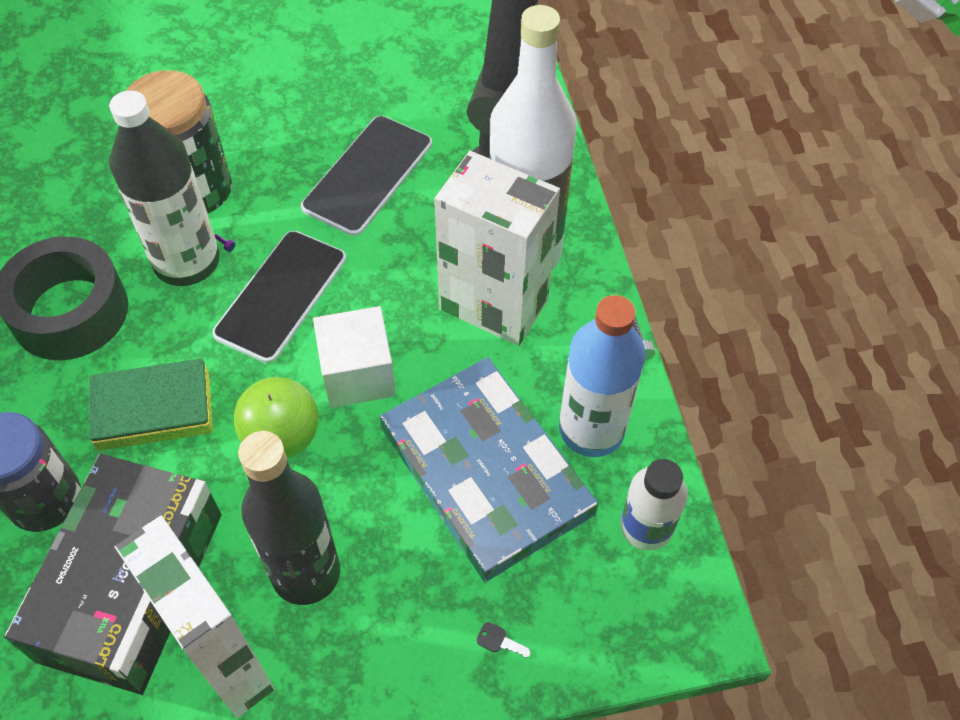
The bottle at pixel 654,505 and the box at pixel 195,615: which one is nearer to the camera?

Looking at the bottle at pixel 654,505 and the box at pixel 195,615, what sits nearer the lens is the box.

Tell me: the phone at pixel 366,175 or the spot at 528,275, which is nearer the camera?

Of the phone at pixel 366,175 and the spot at 528,275, the camera is closer to the spot at 528,275.

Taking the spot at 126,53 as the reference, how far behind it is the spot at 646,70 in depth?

The depth of the spot at 646,70 exceeds that of the spot at 126,53 by 124.1cm.

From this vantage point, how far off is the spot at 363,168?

Seen from the camera, the spot at 363,168 lies at a depth of 115.6cm.

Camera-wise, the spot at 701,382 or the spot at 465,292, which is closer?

Comparing the spot at 701,382 with the spot at 465,292, the nearer to the camera is the spot at 465,292.

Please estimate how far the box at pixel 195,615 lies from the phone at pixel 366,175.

The distance from the box at pixel 195,615 to the phone at pixel 366,175 is 57.3cm.

